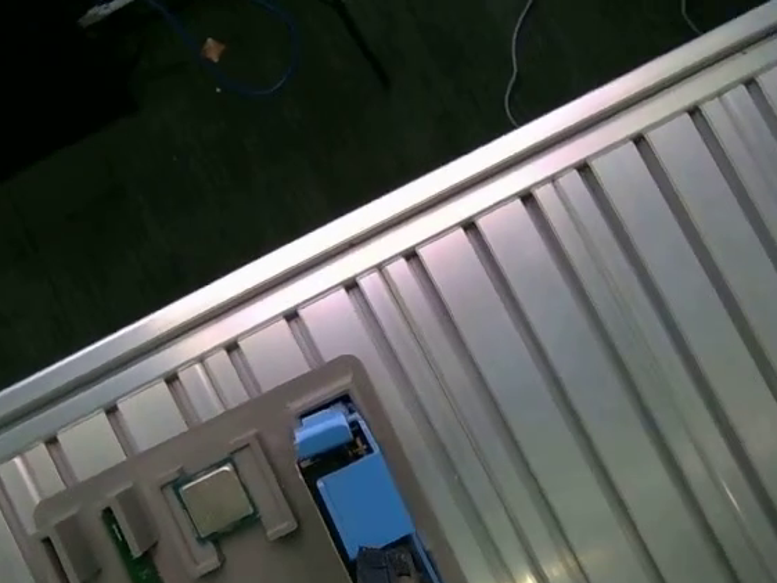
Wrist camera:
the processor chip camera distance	11.7 inches
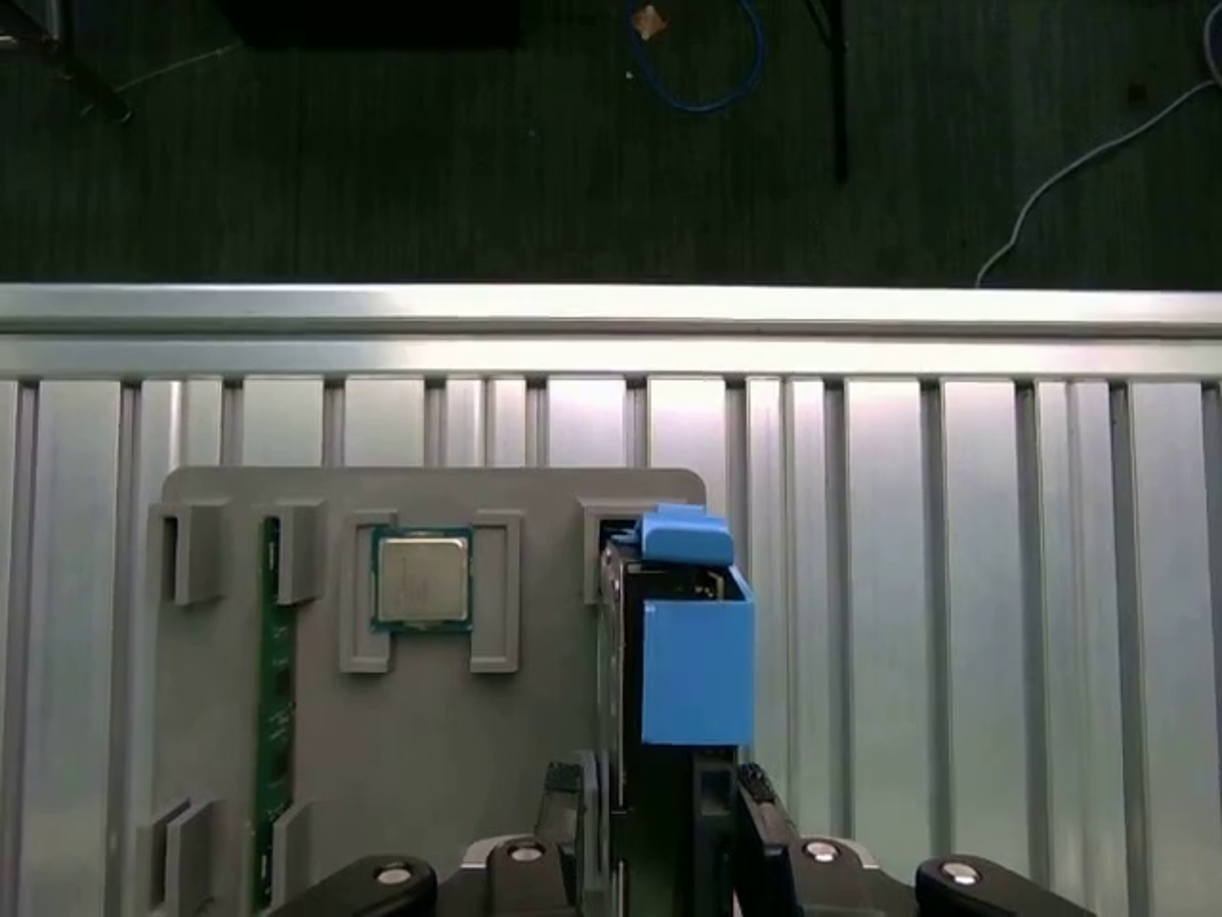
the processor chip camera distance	10.7 inches
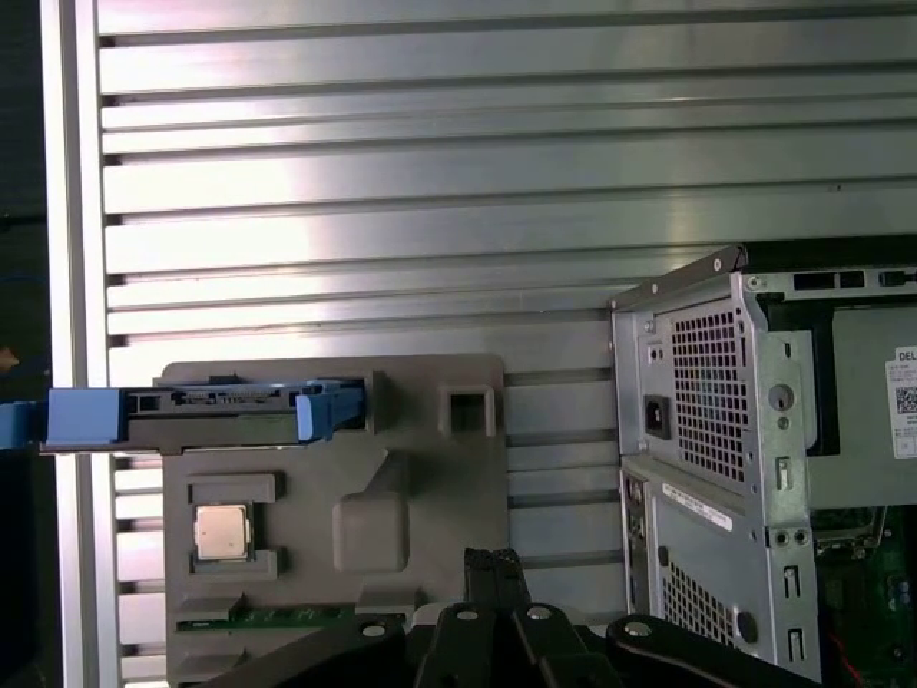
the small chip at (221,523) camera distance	13.4 inches
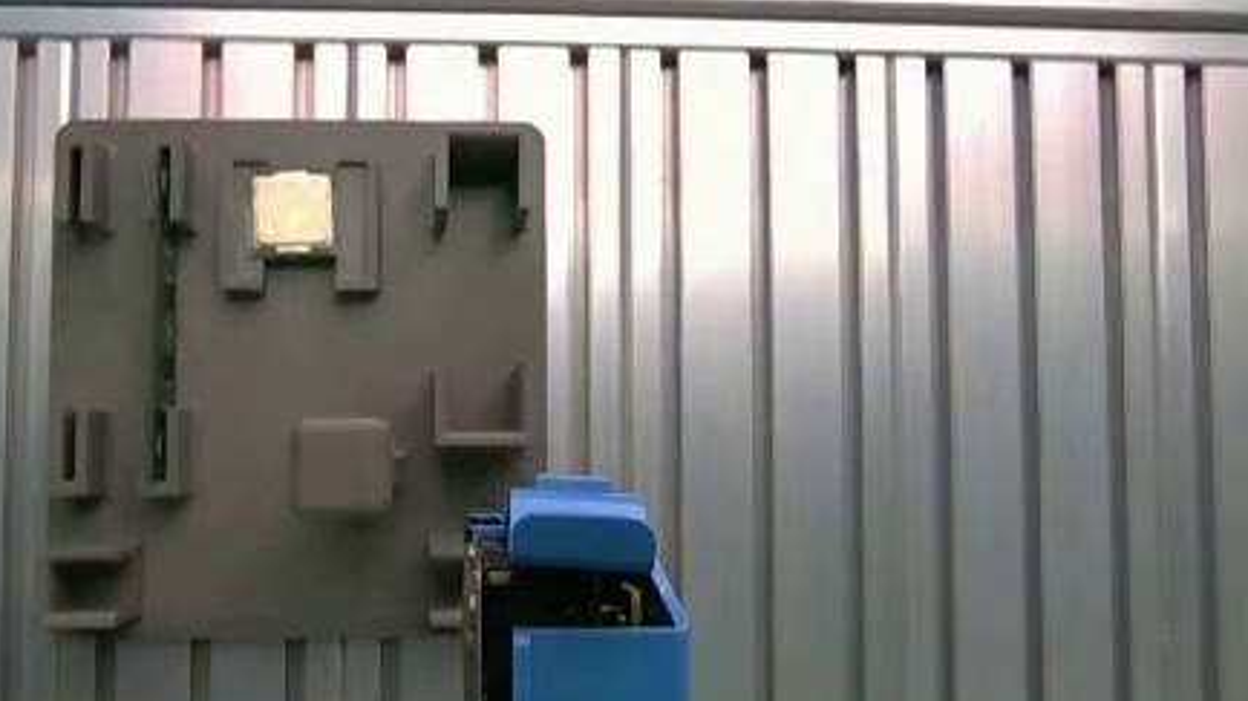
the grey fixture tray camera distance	18.8 inches
